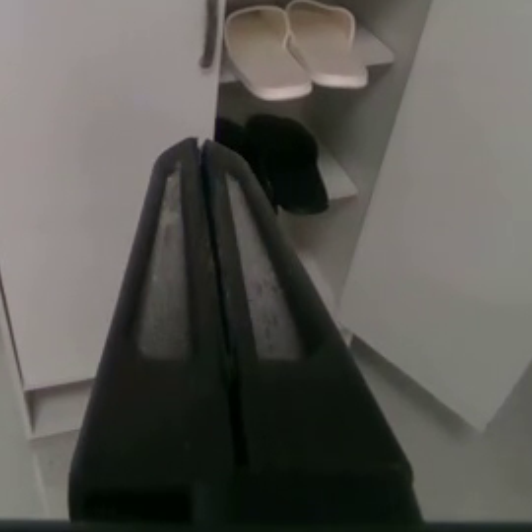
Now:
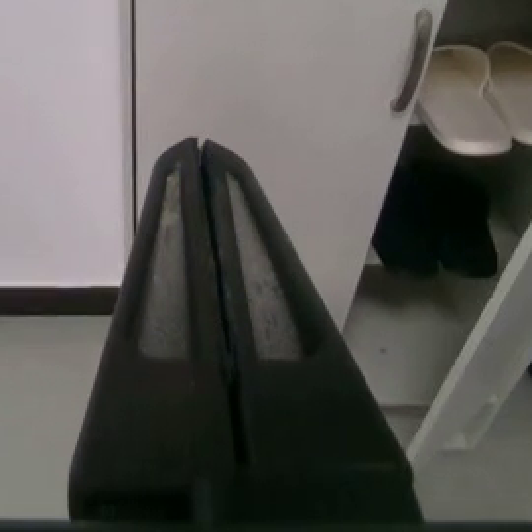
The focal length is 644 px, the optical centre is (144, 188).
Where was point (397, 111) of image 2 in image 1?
[205, 67]
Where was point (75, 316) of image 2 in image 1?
out of view
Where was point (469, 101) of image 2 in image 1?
[275, 54]
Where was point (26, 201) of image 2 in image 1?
out of view
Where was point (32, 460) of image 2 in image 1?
out of view
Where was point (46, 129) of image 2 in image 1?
out of view
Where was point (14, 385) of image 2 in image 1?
out of view
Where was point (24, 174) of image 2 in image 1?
out of view
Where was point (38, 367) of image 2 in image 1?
out of view
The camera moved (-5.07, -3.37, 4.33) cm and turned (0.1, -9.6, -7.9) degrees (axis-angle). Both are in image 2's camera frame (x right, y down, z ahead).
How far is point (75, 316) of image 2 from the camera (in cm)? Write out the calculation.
In image 1: out of view, so can't triangulate
Depth ≈ 128.7 cm
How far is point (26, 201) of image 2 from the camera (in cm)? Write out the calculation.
In image 1: out of view, so can't triangulate
Depth ≈ 111.0 cm
